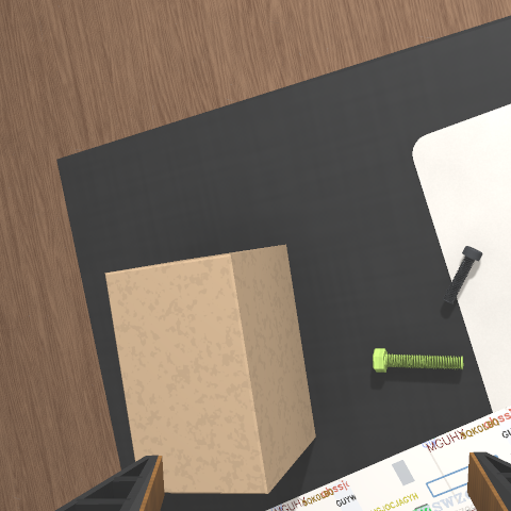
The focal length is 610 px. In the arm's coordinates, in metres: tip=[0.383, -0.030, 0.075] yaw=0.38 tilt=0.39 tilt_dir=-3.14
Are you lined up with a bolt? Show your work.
Bolt: at (413, 361)
Where the gripper would land: (390, 369)
Offset right in the image ≈ 0.011 m
Offset up in the image ≈ 0.006 m
Image right, in the arm's axes = (cos(yaw), sin(yaw)) = (cos(0.38), sin(0.38)) = (0.929, 0.371)
Image up, in the arm's axes = (-sin(yaw), cos(yaw)) = (-0.371, 0.929)
Move = offset right × image right + offset up × image up = 0.011 × (0.929, 0.371) + 0.006 × (-0.371, 0.929) = (0.008, 0.010) m
Goal = tip + move = (0.383, -0.030) + (0.008, 0.010) = (0.391, -0.020) m
Distance to move = √(0.008² + 0.010²) = 0.013 m
Lined up (within 0.02 m)? 0.013 < 0.02, so yes
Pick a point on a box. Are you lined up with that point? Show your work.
Box: at (214, 369)
Where the gripper would land: (390, 369)
Offset right in the image ≈ -0.057 m
Offset up in the image ≈ 0.011 m
Image right, in the arm's axes = (cos(yaw), sin(yaw)) = (cos(0.38), sin(0.38)) = (0.929, 0.371)
Image up, in the arm's axes = (-sin(yaw), cos(yaw)) = (-0.371, 0.929)
Move = offset right × image right + offset up × image up = -0.057 × (0.929, 0.371) + 0.011 × (-0.371, 0.929) = (-0.057, -0.011) m
Goal = tip + move = (0.383, -0.030) + (-0.057, -0.011) = (0.326, -0.041) m
Distance to move = √((-0.057)² + (-0.011)²) = 0.058 m
Lined up (within 0.02 m)? 0.058 ≥ 0.02, so no
